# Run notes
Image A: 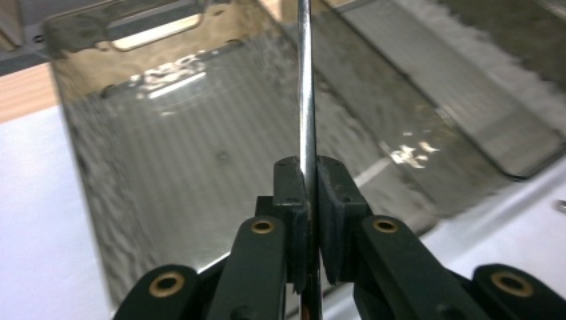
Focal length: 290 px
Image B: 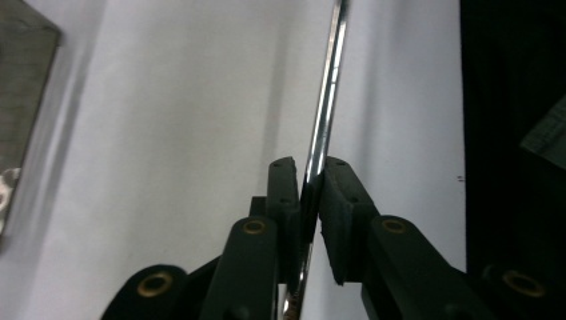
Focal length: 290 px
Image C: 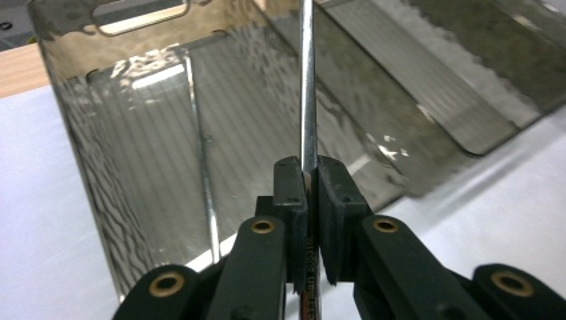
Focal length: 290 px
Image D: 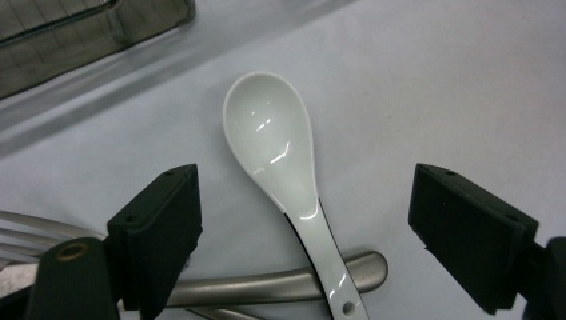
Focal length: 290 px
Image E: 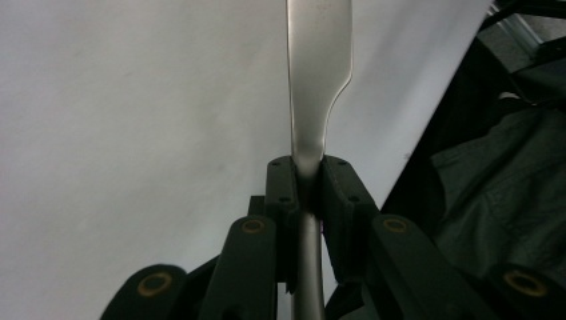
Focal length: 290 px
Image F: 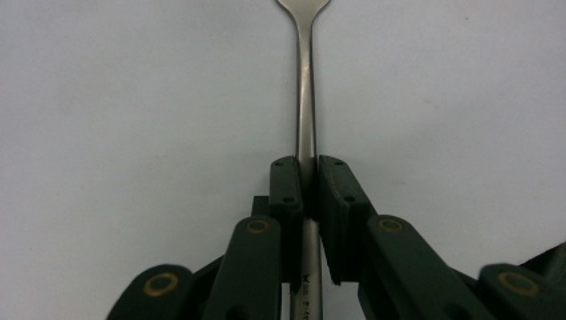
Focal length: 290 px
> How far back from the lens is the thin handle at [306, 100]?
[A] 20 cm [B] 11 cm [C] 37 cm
[B] 11 cm
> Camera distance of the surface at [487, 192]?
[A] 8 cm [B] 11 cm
[B] 11 cm
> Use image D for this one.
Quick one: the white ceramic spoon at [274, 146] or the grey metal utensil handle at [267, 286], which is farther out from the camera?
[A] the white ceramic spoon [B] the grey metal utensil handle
[A] the white ceramic spoon
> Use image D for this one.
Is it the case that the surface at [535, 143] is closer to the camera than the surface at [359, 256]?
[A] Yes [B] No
[B] No
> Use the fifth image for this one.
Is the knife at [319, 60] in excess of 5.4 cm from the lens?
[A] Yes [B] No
[A] Yes
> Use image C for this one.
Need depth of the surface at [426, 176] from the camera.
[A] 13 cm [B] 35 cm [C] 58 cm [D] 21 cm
[D] 21 cm
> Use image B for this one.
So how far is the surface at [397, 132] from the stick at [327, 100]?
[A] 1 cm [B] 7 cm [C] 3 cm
[B] 7 cm
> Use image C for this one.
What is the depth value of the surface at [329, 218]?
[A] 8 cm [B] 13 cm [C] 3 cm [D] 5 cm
[A] 8 cm
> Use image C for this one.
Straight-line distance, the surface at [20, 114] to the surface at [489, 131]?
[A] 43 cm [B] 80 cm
[A] 43 cm
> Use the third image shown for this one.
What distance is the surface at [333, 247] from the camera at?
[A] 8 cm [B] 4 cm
[A] 8 cm
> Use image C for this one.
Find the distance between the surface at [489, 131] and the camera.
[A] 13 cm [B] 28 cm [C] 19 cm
[B] 28 cm
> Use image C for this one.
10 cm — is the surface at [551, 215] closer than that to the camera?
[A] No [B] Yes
[A] No
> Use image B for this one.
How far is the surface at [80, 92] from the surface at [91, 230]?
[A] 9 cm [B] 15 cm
[A] 9 cm
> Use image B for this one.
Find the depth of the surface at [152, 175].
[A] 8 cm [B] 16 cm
[B] 16 cm
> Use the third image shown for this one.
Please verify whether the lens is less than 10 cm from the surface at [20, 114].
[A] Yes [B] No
[B] No
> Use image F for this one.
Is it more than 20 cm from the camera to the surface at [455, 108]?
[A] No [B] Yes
[A] No
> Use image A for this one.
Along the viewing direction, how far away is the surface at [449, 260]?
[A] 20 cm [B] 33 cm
[A] 20 cm
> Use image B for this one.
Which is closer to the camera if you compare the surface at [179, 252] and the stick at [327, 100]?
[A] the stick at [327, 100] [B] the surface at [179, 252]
[A] the stick at [327, 100]
